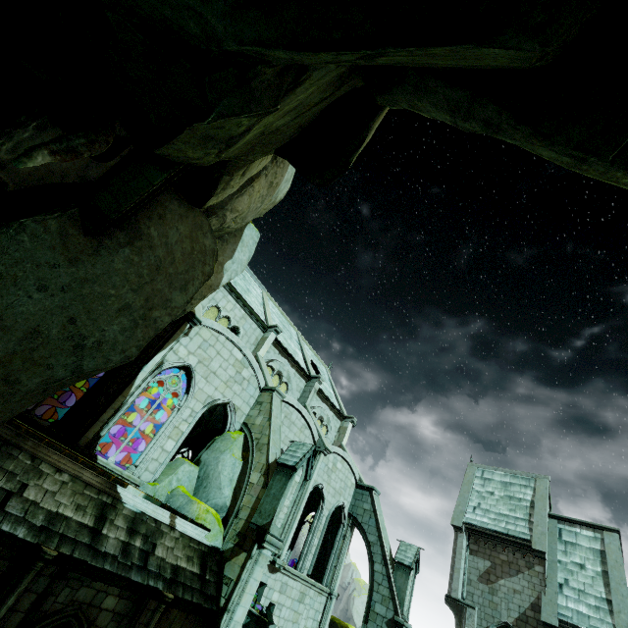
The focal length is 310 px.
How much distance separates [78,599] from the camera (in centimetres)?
744

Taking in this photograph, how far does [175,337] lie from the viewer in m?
13.4

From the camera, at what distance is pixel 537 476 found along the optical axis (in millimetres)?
23609

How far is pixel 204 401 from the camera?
14633 millimetres

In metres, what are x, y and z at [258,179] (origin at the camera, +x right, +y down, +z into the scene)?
(-1.80, -4.38, 10.20)

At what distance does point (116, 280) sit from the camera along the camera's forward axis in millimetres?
6023

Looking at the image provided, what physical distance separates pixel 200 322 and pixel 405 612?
19.0 meters

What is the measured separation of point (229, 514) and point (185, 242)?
11.2 metres

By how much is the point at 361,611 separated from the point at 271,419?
82.0 meters

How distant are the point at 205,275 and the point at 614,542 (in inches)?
1117

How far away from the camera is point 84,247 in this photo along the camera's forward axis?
5.36 metres

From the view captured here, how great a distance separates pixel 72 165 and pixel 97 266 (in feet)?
5.90

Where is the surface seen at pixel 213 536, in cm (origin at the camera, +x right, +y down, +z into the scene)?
(-360, 796, 1125)

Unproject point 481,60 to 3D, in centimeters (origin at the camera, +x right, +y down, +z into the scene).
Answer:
(112, -170, 211)

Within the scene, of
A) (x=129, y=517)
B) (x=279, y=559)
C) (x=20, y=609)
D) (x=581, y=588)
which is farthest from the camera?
(x=581, y=588)

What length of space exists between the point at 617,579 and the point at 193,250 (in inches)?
1092

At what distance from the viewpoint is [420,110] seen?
3254 mm

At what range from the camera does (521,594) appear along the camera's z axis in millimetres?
18531

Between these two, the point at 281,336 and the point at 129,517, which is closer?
the point at 129,517

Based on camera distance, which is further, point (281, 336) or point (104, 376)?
point (281, 336)

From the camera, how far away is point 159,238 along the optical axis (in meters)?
6.49

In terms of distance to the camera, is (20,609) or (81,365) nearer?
(81,365)

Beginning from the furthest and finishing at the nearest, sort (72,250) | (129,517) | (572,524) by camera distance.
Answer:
(572,524), (129,517), (72,250)
